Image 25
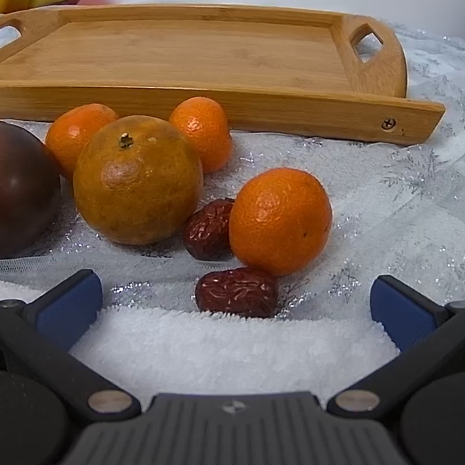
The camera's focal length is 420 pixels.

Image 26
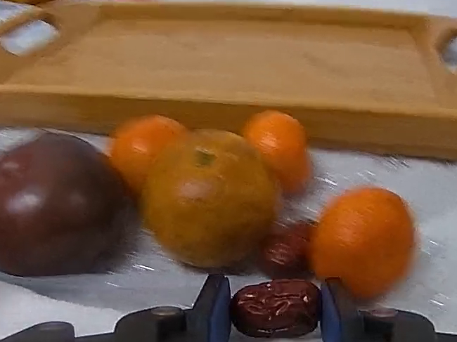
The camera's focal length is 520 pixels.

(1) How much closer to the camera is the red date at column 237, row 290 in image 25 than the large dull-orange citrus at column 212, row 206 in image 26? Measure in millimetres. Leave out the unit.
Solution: 38
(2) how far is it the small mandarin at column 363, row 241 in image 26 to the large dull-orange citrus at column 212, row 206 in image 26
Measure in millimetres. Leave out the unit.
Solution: 52
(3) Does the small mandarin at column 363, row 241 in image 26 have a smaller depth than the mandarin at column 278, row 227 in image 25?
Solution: no
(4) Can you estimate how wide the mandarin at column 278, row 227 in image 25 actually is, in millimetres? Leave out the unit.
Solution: 36
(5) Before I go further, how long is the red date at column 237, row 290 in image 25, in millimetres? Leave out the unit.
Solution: 28
